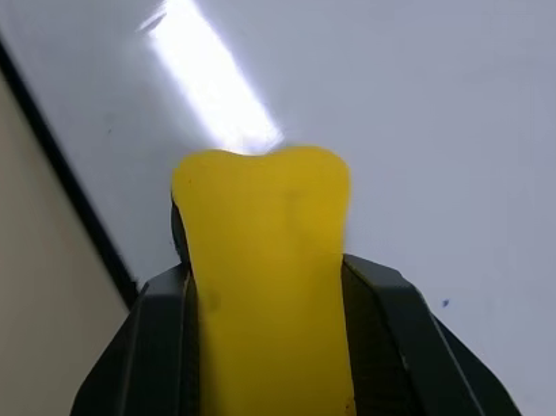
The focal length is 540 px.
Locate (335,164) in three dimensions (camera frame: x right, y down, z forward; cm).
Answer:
(1.1, -0.8, 10.6)

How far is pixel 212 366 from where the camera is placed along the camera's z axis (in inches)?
3.36

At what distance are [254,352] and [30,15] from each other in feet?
0.338

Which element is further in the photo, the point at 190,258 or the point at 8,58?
the point at 8,58

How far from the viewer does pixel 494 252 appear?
0.120 meters

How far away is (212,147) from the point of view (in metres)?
0.127

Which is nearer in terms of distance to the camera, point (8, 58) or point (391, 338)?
point (391, 338)

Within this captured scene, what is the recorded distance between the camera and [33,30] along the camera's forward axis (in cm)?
13.0

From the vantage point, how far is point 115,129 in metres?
0.127

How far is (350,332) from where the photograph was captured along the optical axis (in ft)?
0.295

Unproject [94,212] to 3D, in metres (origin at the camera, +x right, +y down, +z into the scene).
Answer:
(-0.044, 0.001, 0.124)

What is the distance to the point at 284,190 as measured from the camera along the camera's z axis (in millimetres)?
102

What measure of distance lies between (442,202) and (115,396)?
0.085 metres

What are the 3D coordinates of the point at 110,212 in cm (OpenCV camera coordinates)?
(-4.0, 0.1, 12.4)

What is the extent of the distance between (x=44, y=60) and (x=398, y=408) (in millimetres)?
114

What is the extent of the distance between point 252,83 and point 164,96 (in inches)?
0.85

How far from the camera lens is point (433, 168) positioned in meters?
0.125

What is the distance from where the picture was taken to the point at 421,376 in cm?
6.7

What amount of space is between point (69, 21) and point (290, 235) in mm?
82

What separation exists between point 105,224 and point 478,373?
87 mm

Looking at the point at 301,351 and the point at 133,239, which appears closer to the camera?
the point at 301,351
